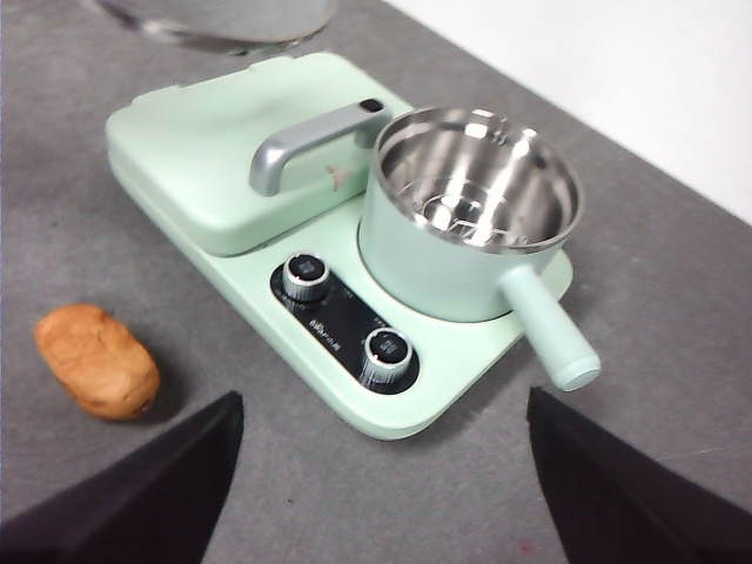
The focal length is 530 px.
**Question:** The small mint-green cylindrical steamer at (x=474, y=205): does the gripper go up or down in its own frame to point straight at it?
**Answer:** down

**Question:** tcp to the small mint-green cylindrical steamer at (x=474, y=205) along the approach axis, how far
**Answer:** 13.1 in

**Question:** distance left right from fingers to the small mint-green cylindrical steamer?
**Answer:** 2.9 in right

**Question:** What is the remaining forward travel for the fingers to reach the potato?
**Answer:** 7.4 in

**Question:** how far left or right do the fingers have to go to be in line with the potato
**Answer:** 6.9 in left

